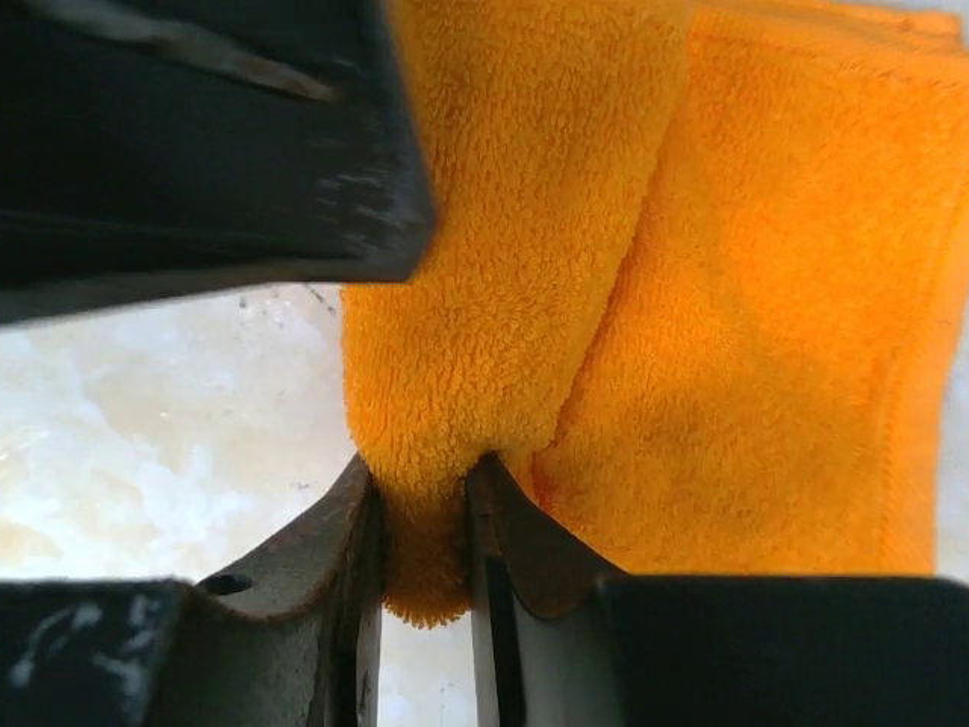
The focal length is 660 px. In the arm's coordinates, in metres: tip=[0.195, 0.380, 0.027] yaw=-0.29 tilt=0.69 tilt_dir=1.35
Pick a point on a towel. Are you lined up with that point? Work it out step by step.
Towel: pixel (725, 167)
Spot straight below the gripper: (434, 458)
Gap right in the picture ≈ 0.062 m
Gap up in the picture ≈ 0.064 m
Picture right, in the arm's axes = (cos(yaw), sin(yaw)) = (cos(-0.29), sin(-0.29)) = (0.958, -0.286)
Picture up, in the arm's axes = (-sin(yaw), cos(yaw)) = (0.286, 0.958)
Move = gap right · picture right + gap up · picture up = 0.062 · (0.958, -0.286) + 0.064 · (0.286, 0.958) = (0.078, 0.044) m
Goal = tip + move = (0.195, 0.380) + (0.078, 0.044) = (0.273, 0.424) m
Distance to move = √(0.078² + 0.044²) = 0.090 m
Lined up (within 0.02 m)? 0.090 ≥ 0.02, so no
